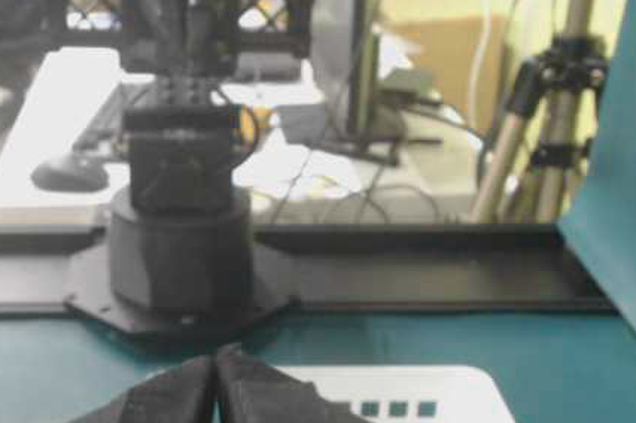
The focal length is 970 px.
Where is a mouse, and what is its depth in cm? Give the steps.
Position in the image: (70, 172)
Edge pixels: (33, 171), (108, 174)
Apparent span = √((108 - 33)² + (174 - 171)²) = 75 px
True span ≈ 8.7 cm
Depth = focal length · true span / apparent span = 970 · 8.7 / 75 = 112.5 cm
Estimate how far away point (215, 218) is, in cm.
71.7
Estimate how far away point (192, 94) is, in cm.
67.6
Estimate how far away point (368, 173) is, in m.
1.180
